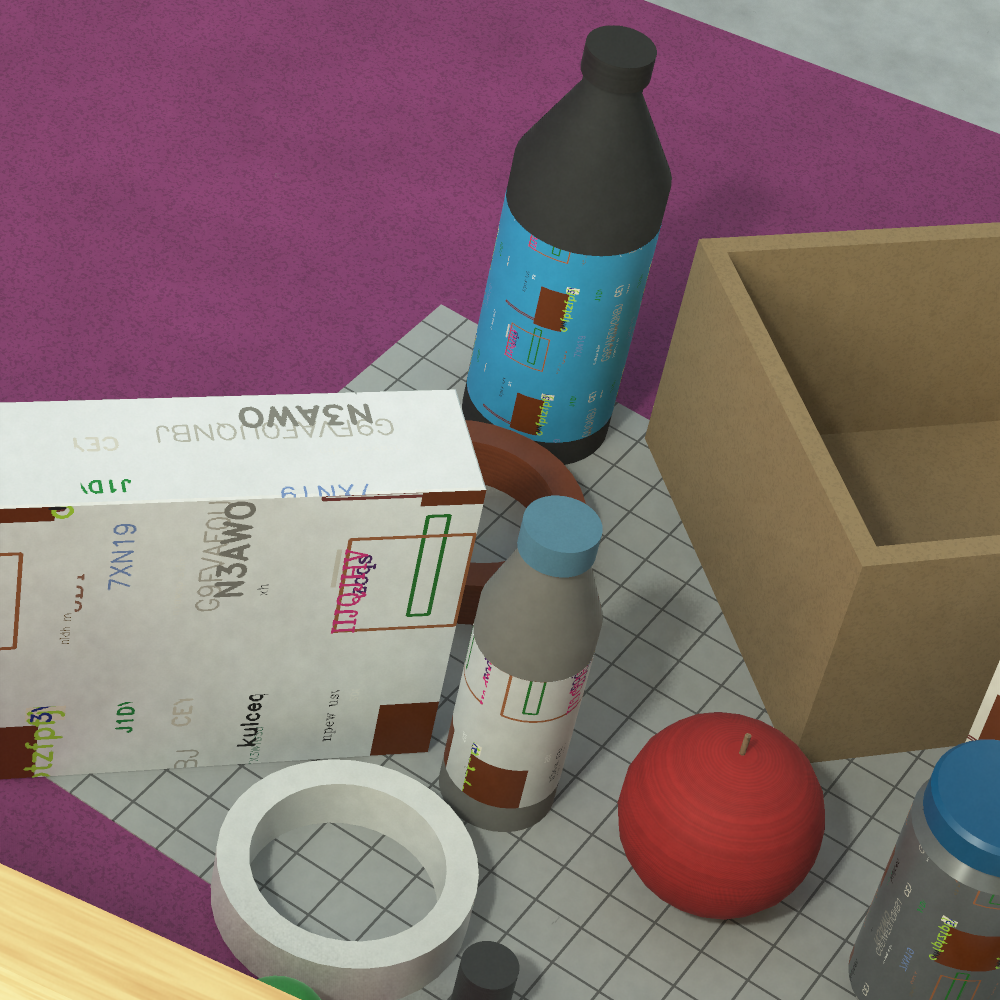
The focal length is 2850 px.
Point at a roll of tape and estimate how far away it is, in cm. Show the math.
Position in the image: (369, 808)
Edge pixels: (216, 849), (471, 912)
Apparent size = sqrt((471 - 216)^2 + (912 - 849)^2) = 263 px
Real size ≈ 10.0 cm
Depth = focal length * real size / apparent size = 2850 * 10.0 / 263 = 108.4 cm
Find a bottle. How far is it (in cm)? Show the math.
Position in the image: (525, 671)
Edge pixels: (468, 648), (587, 678)
Apparent size = sqrt((587 - 468)^2 + (678 - 648)^2) = 123 px
Real size ≈ 4.7 cm
Depth = focal length * real size / apparent size = 2850 * 4.7 / 123 = 108.9 cm
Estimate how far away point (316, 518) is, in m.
1.05
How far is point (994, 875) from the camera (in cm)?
102.5
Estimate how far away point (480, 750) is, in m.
1.11
